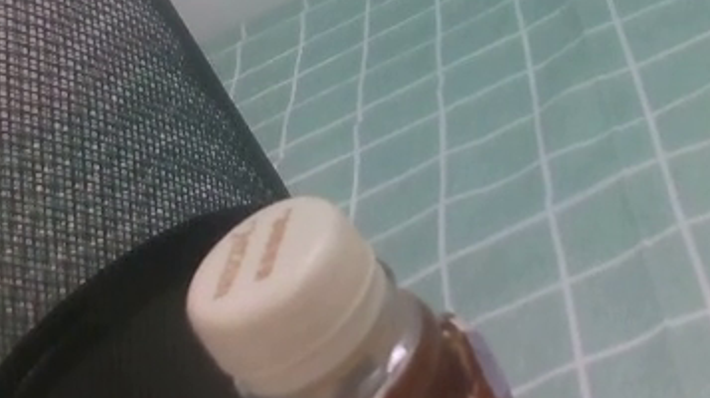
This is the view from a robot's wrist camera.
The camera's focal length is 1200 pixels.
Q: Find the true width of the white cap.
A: Something like 1.3 in.
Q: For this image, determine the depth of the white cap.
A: 8.0 in, roughly.
